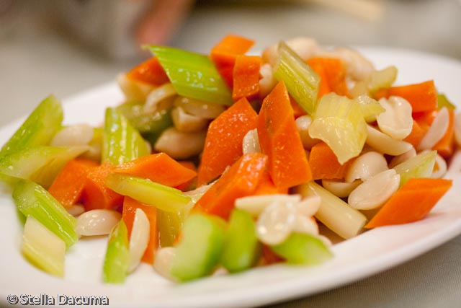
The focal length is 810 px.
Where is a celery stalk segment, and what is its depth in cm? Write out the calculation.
Position in the image: (193, 75)
Endpoints: (149, 45), (232, 102)
Size in pixels = sqrt((232 - 149)^2 + (102 - 45)^2) = 101 px
Real size: about 3.0 cm
Depth = focal length * real size / size in pixels = 810 * 3.0 / 101 = 24.1 cm
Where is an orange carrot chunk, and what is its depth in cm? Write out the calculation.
Position in the image: (282, 140)
Endpoints: (272, 89), (292, 185)
Size in pixels = sqrt((292 - 272)^2 + (185 - 89)^2) = 98 px
Real size: about 2.5 cm
Depth = focal length * real size / size in pixels = 810 * 2.5 / 98 = 20.7 cm
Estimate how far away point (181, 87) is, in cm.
24.0
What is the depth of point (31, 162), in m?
0.23
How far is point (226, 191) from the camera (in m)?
0.20
